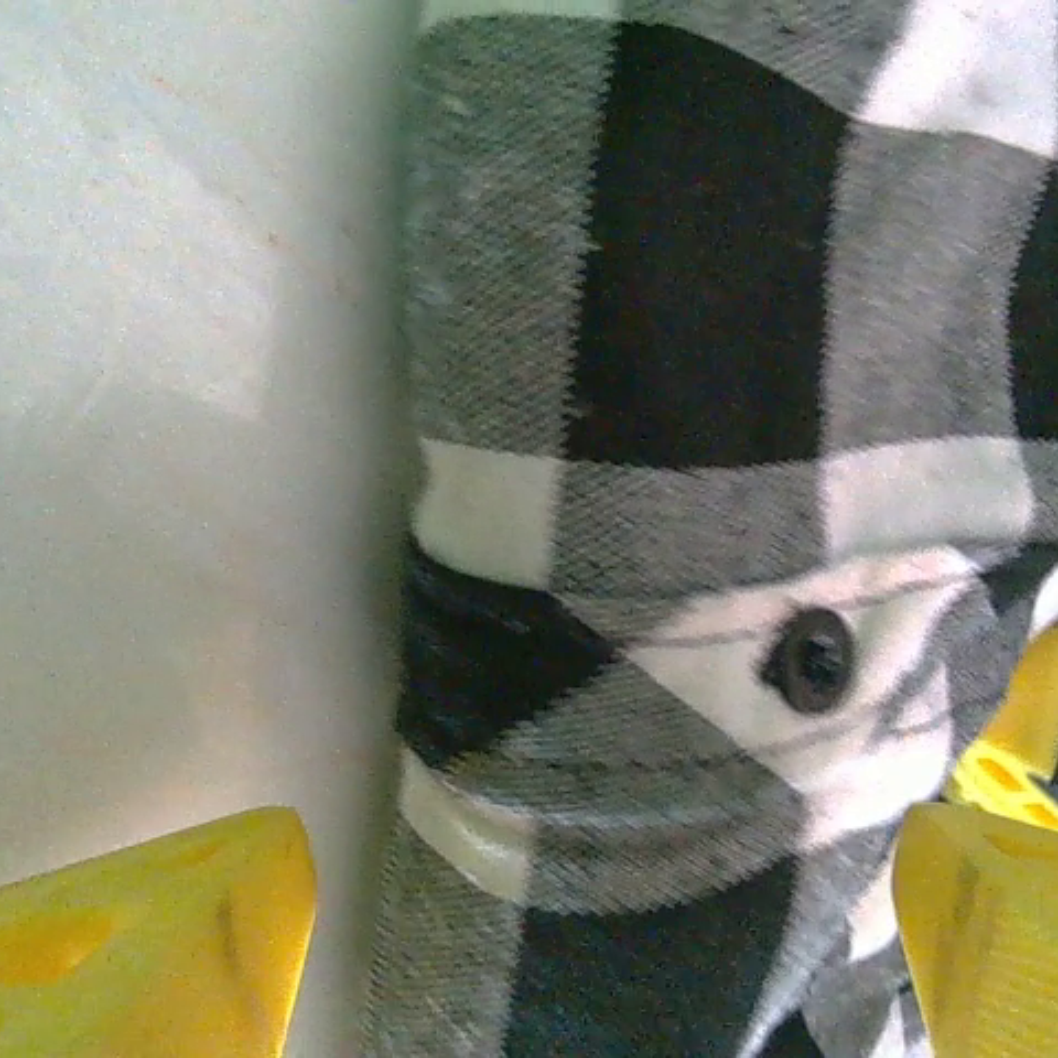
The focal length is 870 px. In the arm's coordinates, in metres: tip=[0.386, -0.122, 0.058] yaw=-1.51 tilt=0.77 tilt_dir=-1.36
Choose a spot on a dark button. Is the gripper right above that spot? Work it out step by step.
Dark button: at (812, 657)
Going straight down, the gripper lands at: (601, 850)
Offset right in the image ≈ 0.023 m
Offset up in the image ≈ 0.018 m
Image right, in the arm's axes = (cos(yaw), sin(yaw)) = (cos(-1.51), sin(-1.51)) = (0.061, -0.998)
Image up, in the arm's axes = (-sin(yaw), cos(yaw)) = (0.998, 0.061)
Move = offset right × image right + offset up × image up = 0.023 × (0.061, -0.998) + 0.018 × (0.998, 0.061) = (0.019, -0.022) m
Target = tip + move = (0.386, -0.122) + (0.019, -0.022) = (0.405, -0.144) m
Distance to move = √(0.019² + (-0.022)²) = 0.029 m
Lined up (within 0.02 m)? 0.029 ≥ 0.02, so no
